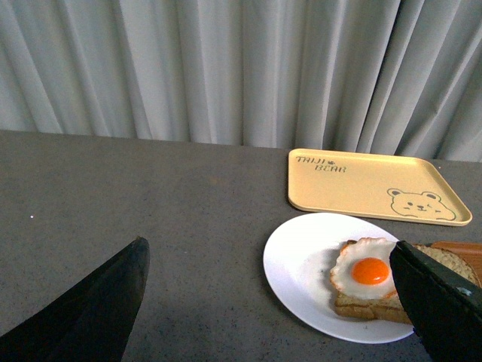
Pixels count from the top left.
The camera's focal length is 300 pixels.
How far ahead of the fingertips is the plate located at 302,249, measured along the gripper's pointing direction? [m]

0.246 m.

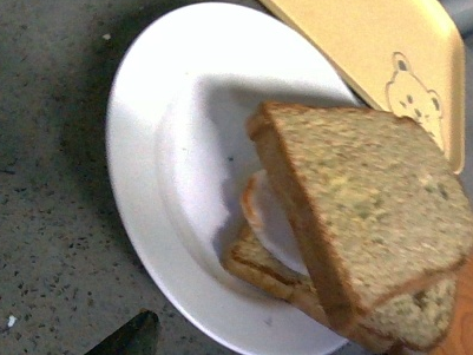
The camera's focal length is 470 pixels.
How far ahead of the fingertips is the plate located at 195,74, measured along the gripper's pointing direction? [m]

0.175 m.

